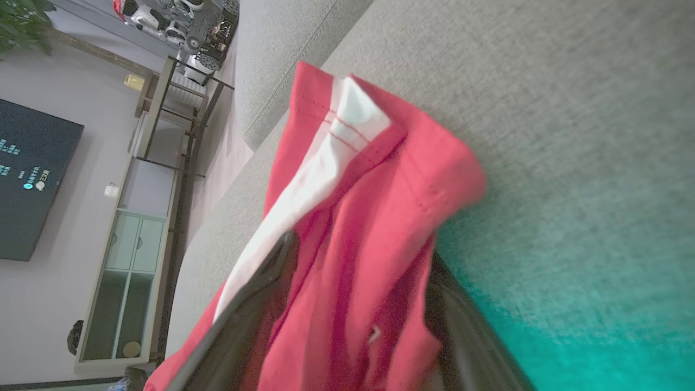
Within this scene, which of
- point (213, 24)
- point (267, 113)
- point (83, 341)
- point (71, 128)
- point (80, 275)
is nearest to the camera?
point (267, 113)

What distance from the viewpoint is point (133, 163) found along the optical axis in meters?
2.094

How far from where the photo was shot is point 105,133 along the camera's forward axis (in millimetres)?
2305

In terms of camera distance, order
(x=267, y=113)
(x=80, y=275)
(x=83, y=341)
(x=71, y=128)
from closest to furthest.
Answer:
(x=267, y=113) < (x=83, y=341) < (x=80, y=275) < (x=71, y=128)

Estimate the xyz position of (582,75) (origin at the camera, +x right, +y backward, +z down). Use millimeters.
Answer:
(59, -64, -35)

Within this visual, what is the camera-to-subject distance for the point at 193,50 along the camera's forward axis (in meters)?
2.594

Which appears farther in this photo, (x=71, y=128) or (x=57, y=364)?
(x=71, y=128)

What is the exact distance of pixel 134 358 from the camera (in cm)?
156.5

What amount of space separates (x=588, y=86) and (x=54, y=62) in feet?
12.449

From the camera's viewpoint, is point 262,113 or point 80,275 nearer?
point 262,113

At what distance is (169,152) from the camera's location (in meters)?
2.293

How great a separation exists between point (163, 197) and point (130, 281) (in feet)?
2.253

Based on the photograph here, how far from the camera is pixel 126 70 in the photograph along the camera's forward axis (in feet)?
8.885

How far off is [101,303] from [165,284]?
36.3 cm

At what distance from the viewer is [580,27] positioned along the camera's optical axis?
0.066 meters

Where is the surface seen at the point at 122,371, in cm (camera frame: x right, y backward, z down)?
(-139.7, -159.4, 95.4)

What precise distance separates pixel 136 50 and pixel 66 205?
6.574 ft

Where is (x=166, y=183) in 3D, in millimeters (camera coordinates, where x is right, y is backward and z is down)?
(-1500, -2195, -282)

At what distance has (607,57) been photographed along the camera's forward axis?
6.1 centimetres

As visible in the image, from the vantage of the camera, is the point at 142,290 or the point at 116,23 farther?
the point at 116,23

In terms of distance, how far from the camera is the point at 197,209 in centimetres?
204.2

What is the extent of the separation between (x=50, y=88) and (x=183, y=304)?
127.41 inches

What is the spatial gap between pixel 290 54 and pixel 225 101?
2089 millimetres
